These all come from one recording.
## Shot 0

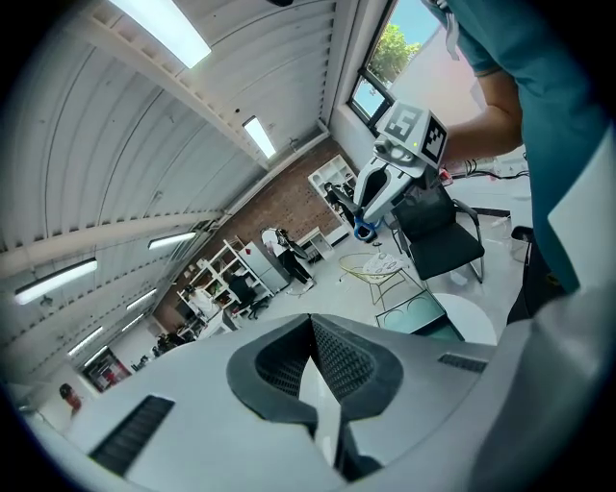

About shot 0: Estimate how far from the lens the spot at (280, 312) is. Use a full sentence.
The distance from the camera to the spot at (280, 312) comes out to 4.1 m.
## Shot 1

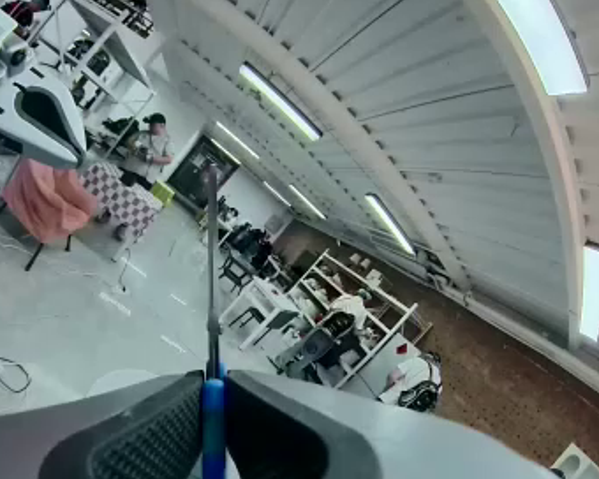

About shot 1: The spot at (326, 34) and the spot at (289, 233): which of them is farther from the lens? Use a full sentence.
Of the spot at (326, 34) and the spot at (289, 233), the more distant from the viewpoint is the spot at (289, 233).
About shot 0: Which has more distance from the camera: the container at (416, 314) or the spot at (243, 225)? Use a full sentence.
Of the spot at (243, 225) and the container at (416, 314), the camera is farther from the spot at (243, 225).
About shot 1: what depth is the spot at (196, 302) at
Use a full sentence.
The spot at (196, 302) is at a depth of 5.0 m.
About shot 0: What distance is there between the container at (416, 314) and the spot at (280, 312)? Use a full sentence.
Measured in 3D, the distance from the container at (416, 314) to the spot at (280, 312) is 4.1 m.
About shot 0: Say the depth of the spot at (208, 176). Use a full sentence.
Relative to the camera, the spot at (208, 176) sits at a depth of 3.4 m.
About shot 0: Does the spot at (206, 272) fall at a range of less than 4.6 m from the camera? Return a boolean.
False
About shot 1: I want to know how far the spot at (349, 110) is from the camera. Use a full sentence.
The spot at (349, 110) has a depth from the camera of 4.3 m.
